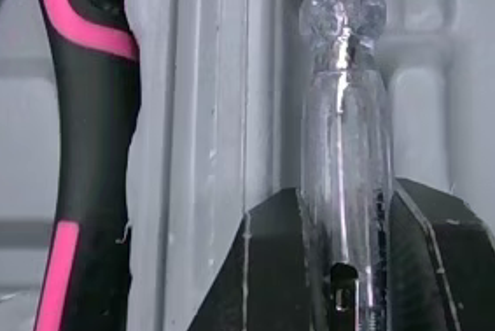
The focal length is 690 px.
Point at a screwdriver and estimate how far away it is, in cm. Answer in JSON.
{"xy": [347, 123], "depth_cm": 9.7}
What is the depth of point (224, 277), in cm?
7.5
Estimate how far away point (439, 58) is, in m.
0.114
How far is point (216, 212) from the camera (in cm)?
9.5
